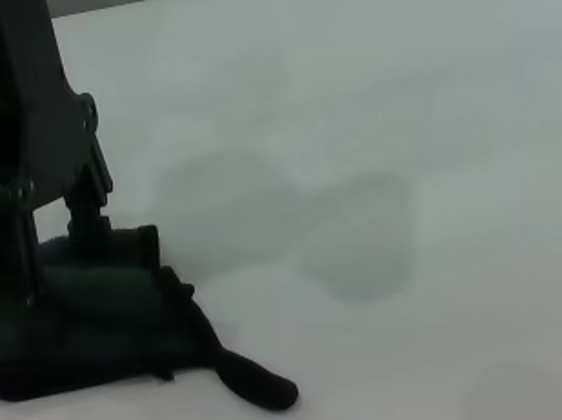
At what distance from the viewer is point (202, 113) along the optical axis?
61.7 cm

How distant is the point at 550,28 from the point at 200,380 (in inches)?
14.08

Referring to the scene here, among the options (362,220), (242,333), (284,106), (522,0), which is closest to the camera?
(242,333)

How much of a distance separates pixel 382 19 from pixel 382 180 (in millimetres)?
186

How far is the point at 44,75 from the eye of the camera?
1.347ft

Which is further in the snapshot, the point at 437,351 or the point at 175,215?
the point at 175,215

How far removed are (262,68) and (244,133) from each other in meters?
0.074

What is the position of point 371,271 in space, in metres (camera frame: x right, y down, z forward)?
(0.041, 0.028, 0.497)

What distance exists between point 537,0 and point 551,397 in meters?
0.357

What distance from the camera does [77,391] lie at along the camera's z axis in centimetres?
44.5

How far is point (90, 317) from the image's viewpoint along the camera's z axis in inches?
17.86

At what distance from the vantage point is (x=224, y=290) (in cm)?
49.1

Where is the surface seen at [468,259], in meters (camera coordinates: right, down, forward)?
(0.085, 0.022, 0.501)

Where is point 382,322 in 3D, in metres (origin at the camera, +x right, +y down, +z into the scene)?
(0.043, 0.048, 0.468)

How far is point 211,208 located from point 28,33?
170 mm

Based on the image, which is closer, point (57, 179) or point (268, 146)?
point (57, 179)

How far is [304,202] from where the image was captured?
0.543 m

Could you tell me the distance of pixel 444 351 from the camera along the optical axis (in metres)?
0.453

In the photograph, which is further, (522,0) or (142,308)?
(522,0)

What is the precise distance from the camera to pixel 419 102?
61.6 centimetres

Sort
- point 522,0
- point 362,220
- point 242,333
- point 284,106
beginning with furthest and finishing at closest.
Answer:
1. point 522,0
2. point 284,106
3. point 362,220
4. point 242,333

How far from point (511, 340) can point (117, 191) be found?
21.5 cm

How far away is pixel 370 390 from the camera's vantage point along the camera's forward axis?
0.437 m
